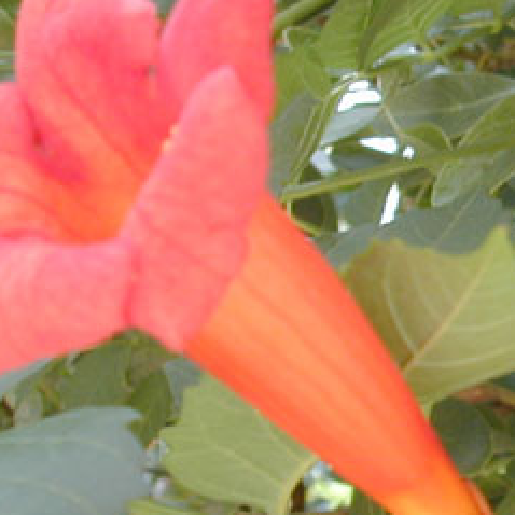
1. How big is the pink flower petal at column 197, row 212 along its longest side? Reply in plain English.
around 2.4 cm
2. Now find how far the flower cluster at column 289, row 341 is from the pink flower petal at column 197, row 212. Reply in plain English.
approx 2.3 cm
